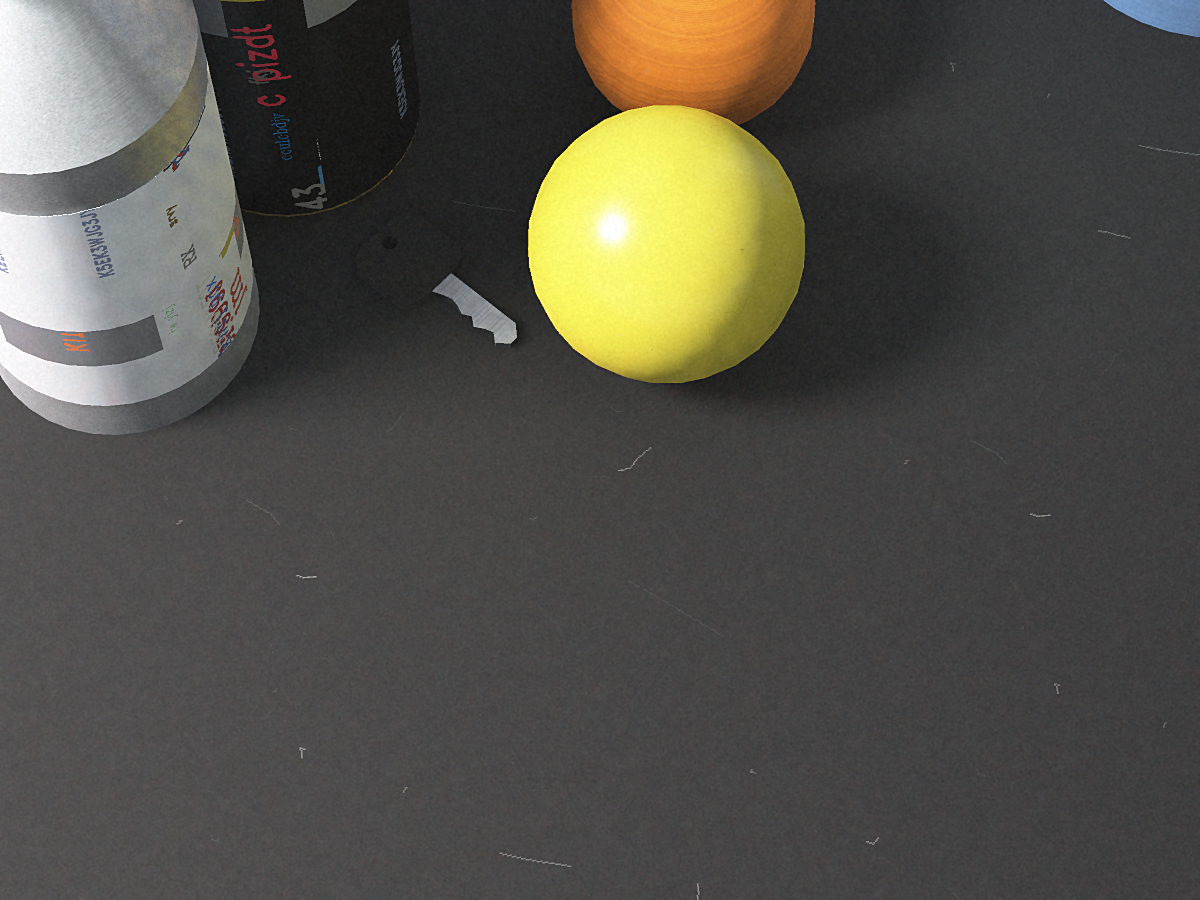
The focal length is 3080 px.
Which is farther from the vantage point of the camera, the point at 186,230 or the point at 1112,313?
the point at 1112,313

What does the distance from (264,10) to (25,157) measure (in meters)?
0.079

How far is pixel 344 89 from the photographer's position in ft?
2.433

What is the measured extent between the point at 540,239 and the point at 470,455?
0.060m

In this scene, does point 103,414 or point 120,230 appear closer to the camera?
point 120,230

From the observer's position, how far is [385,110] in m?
0.763

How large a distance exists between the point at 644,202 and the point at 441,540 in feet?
0.323

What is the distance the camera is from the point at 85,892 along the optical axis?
2.303 ft

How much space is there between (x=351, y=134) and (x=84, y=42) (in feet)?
0.408

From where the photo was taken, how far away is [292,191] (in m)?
0.771

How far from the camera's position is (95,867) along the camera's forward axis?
0.705m

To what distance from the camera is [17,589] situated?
29.06 inches

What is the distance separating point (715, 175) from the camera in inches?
28.06

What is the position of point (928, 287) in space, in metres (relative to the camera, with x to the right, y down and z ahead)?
(0.082, -0.041, 0.773)

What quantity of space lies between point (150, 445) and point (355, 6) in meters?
0.121

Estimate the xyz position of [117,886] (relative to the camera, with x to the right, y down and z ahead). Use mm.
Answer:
(-110, 100, 702)

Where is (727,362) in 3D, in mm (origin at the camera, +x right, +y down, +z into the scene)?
(30, -21, 732)

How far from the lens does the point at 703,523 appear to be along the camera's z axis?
2.438 ft

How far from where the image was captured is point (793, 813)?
2.323ft

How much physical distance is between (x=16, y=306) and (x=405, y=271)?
0.355 feet
